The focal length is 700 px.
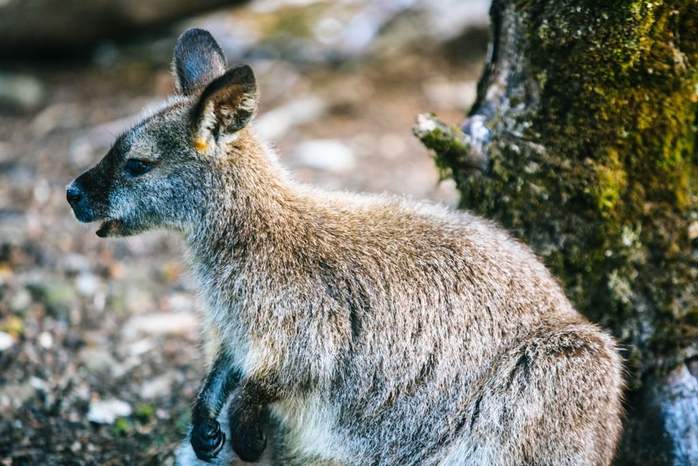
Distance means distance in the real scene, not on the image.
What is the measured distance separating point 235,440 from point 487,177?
2095mm

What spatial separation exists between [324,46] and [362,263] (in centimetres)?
592

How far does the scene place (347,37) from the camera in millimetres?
9023

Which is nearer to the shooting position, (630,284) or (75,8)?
(630,284)

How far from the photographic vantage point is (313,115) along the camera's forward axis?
27.8 feet

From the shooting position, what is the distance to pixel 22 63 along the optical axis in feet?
30.2

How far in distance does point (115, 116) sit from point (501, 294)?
6.21m

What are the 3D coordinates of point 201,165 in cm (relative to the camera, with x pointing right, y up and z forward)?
(-80, 37, 379)

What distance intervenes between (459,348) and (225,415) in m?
1.43

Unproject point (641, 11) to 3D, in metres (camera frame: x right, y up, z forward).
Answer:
(1.51, 1.14, 3.59)

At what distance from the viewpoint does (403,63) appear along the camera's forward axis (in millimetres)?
8984

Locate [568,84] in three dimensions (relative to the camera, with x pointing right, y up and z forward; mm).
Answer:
(1228, 832, 3902)

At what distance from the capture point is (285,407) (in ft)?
12.2

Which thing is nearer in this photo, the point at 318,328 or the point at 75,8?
the point at 318,328

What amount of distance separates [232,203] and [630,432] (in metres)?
2.72

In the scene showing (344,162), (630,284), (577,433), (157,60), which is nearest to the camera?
(577,433)

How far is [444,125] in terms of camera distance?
4098mm

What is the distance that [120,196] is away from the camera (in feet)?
12.7

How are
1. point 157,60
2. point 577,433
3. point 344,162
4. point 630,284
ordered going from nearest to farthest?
point 577,433, point 630,284, point 344,162, point 157,60

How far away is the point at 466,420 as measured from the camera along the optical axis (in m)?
3.58

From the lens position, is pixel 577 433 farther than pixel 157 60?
No

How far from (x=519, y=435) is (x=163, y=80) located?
703cm

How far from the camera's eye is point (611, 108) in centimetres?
386
